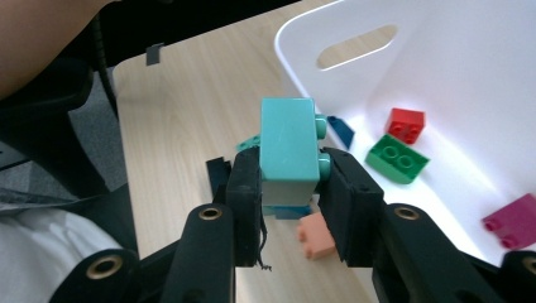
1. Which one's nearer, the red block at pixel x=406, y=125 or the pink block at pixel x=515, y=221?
It's the pink block.
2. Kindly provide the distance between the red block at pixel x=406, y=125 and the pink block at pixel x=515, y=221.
That's roughly 117mm.
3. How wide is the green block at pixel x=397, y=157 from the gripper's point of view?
47mm wide.
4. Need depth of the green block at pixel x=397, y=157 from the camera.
The green block at pixel x=397, y=157 sits about 269mm away.
